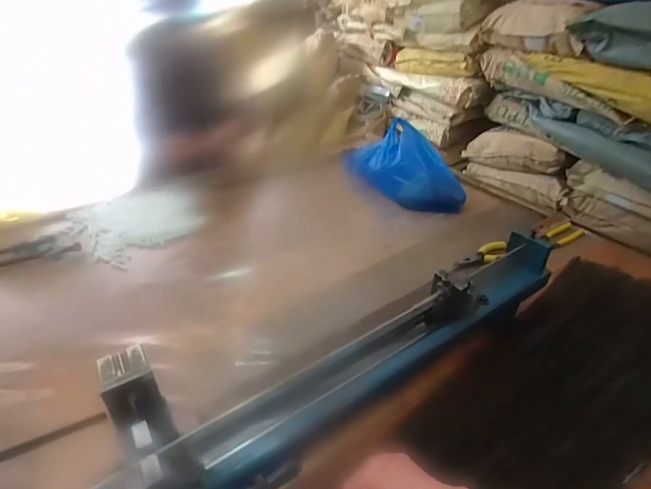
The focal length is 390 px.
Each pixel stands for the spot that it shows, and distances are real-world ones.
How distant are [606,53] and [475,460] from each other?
122.2 centimetres

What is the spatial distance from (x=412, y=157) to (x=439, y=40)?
0.947 meters

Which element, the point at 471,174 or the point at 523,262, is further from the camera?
the point at 471,174

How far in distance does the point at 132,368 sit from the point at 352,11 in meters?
2.094

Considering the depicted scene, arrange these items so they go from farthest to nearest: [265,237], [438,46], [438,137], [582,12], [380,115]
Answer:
[380,115]
[438,137]
[438,46]
[582,12]
[265,237]

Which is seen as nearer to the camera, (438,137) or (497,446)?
(497,446)

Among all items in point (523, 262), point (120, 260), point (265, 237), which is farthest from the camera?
point (265, 237)

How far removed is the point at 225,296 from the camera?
902 mm

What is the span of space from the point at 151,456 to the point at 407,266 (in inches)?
25.17

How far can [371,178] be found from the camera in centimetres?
112.5

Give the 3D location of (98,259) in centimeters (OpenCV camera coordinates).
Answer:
(-51.0, 3.4, 87.1)

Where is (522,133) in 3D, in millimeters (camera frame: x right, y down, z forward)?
(821, -462, 1615)

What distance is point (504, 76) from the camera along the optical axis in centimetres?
154.7

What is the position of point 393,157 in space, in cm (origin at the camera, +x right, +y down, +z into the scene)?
(18.9, -24.1, 107.1)

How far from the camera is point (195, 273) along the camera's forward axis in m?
0.913

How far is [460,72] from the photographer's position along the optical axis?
5.542 feet

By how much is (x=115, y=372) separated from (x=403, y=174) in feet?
2.710

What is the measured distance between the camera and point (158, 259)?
908 mm

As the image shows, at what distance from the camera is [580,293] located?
2.811ft

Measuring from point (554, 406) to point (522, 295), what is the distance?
0.645ft

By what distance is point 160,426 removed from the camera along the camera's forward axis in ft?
1.425

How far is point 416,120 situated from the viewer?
2.002 metres

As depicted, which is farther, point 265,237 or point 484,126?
point 484,126
